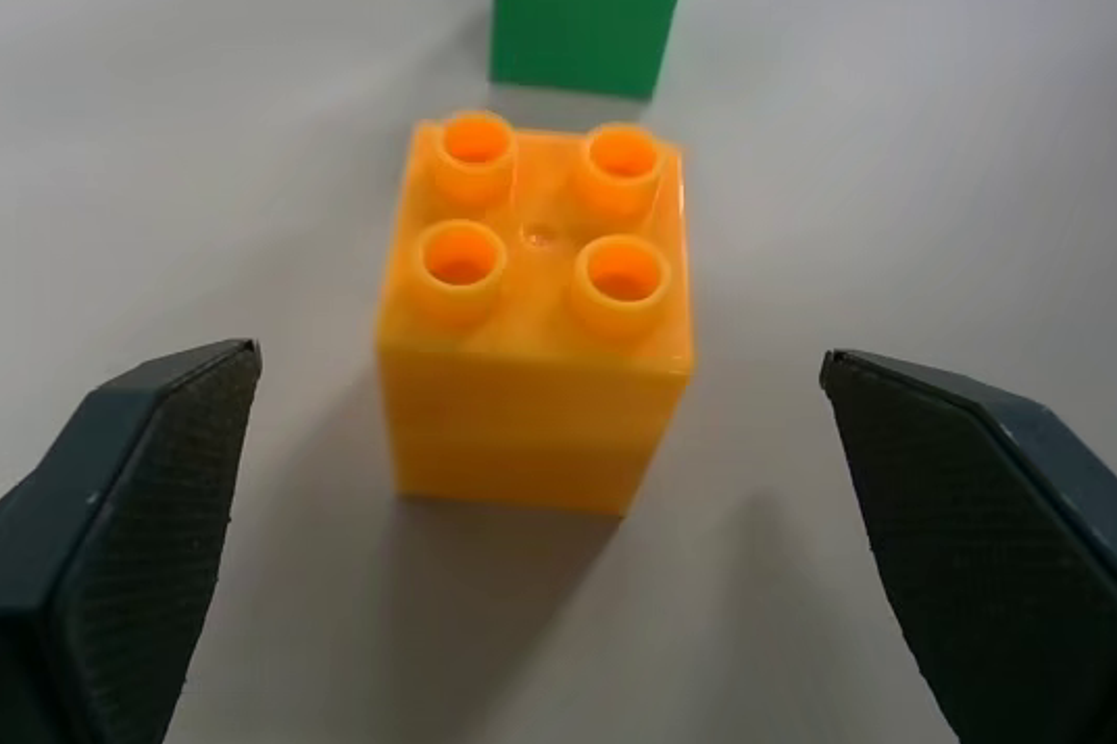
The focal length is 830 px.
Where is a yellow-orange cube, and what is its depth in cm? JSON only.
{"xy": [534, 338], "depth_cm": 8.8}
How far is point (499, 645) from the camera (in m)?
0.10
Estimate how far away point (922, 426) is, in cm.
8.0
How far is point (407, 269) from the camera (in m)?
0.09
